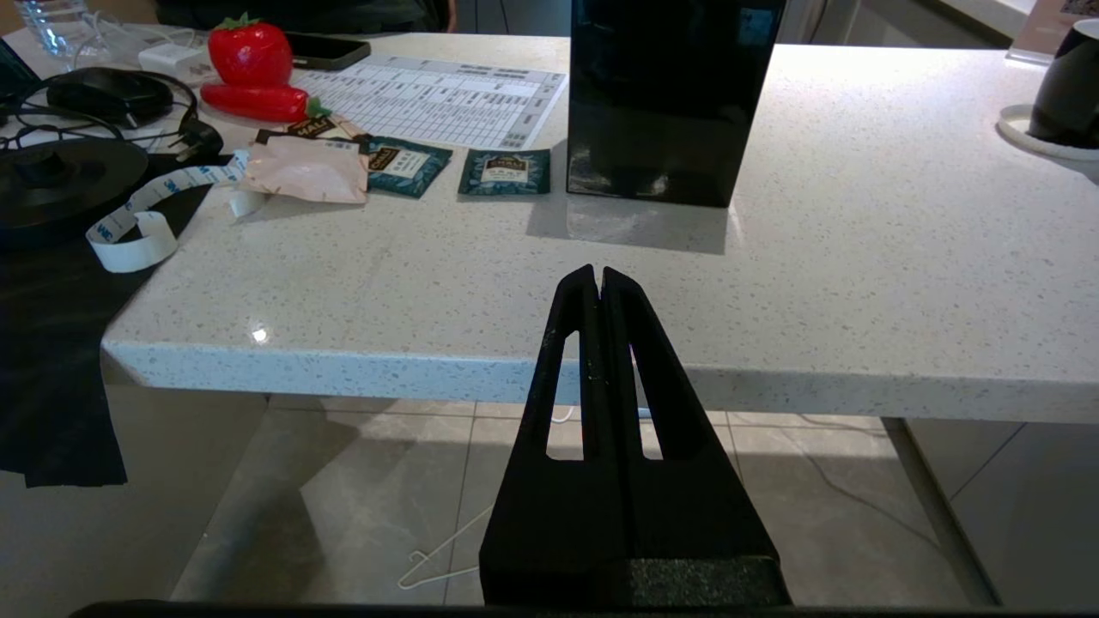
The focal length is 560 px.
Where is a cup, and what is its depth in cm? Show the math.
Pixel: (1066, 104)
Endpoints: (1063, 41), (1063, 144)
Apparent span = 144 - 41 = 103 px
Physical span ~ 9.1 cm
Distance = focal length * physical span / apparent span = 560 * 9.1 / 103 = 49.5 cm
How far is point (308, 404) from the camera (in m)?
1.346
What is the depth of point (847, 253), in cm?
40.3
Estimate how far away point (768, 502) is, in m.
1.179
